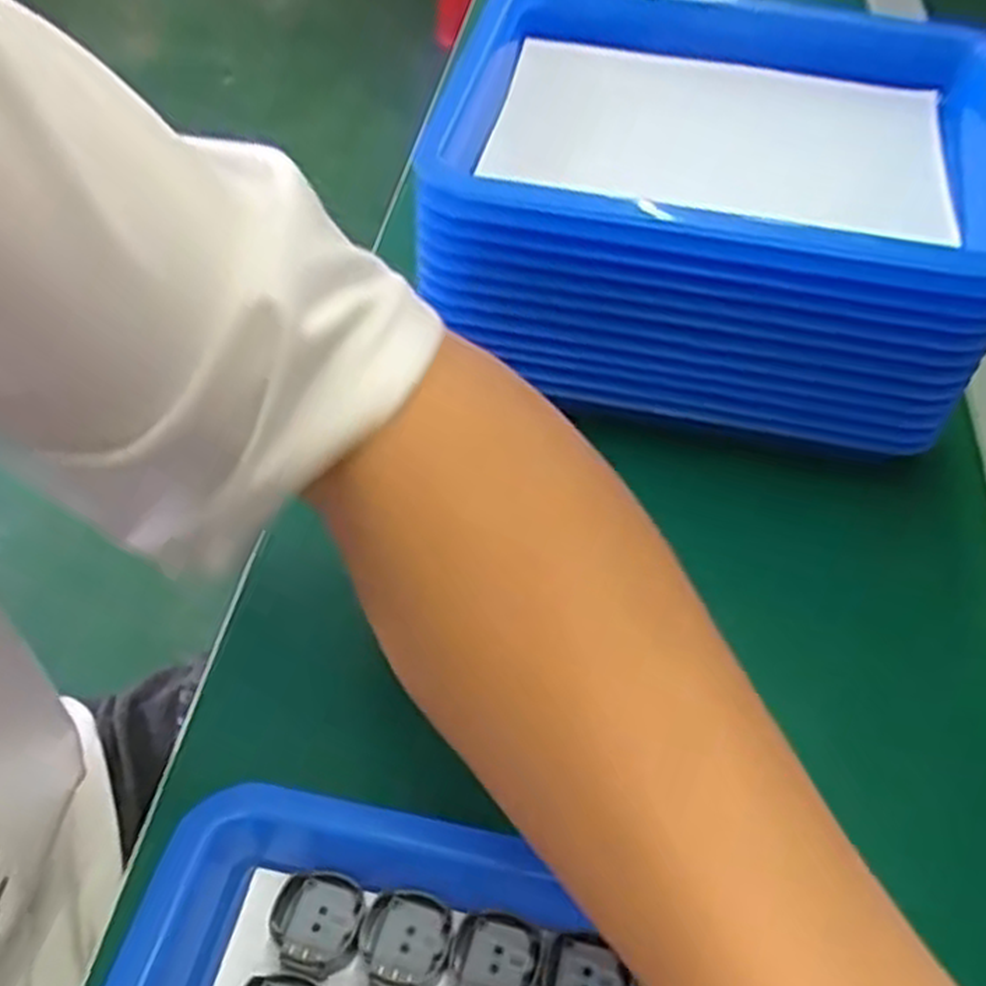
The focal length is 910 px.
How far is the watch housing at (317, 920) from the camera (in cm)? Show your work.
Edges: (318, 873), (318, 979)
Actual size ~ 3.0 cm
Size in pixels = 979 - 873 = 106 px
Depth = focal length * actual size / size in pixels = 910 * 3.0 / 106 = 25.8 cm
